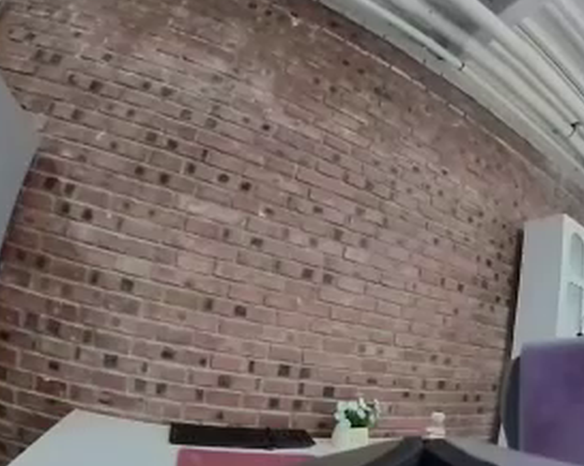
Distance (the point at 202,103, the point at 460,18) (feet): 4.2
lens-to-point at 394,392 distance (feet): 3.8
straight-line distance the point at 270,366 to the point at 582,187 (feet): 8.7
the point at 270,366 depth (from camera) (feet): 3.6
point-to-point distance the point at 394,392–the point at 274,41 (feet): 5.0
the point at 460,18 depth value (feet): 4.5
